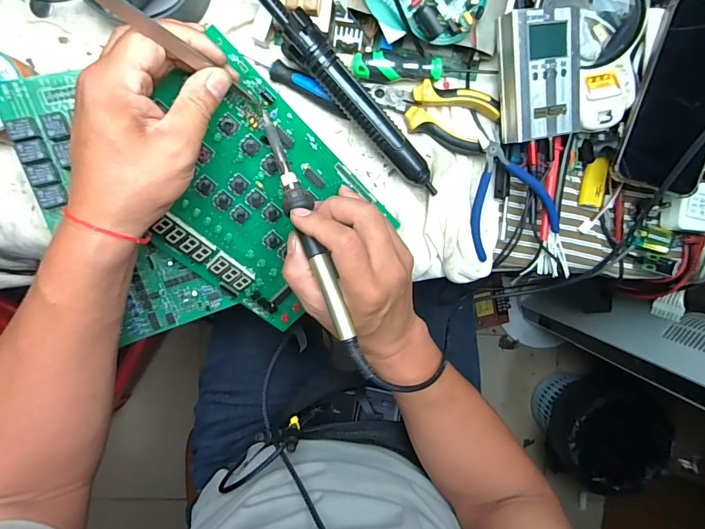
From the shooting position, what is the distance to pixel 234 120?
31.1 cm

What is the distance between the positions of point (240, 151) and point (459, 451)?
32.0 cm

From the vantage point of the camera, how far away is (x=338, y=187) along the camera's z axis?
353mm

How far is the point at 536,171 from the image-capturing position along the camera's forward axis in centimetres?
39.4

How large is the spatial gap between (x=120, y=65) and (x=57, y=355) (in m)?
0.182

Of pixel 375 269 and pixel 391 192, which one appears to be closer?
pixel 375 269

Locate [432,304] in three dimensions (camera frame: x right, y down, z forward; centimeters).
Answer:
(10.7, 5.2, 54.0)

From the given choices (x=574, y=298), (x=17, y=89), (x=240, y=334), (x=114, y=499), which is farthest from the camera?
(x=114, y=499)

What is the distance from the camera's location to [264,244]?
1.193 ft

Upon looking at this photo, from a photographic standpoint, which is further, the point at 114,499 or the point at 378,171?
the point at 114,499

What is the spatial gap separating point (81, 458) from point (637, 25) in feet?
1.894

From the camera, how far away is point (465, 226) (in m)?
0.389

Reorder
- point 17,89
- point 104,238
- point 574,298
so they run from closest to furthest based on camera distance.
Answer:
point 104,238
point 17,89
point 574,298

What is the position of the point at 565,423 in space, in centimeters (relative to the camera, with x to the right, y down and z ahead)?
(48.9, 36.6, 93.6)

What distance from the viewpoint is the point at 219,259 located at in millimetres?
355

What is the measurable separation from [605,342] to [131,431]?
3.520 ft

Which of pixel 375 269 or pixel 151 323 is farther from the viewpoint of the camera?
pixel 151 323

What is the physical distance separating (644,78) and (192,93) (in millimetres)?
379

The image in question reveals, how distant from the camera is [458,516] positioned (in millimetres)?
401

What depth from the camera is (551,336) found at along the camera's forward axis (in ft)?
3.666

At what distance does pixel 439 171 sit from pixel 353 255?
6.22 inches

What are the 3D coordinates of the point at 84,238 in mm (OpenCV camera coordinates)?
(-161, -16, 245)

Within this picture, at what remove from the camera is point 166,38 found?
0.235 meters
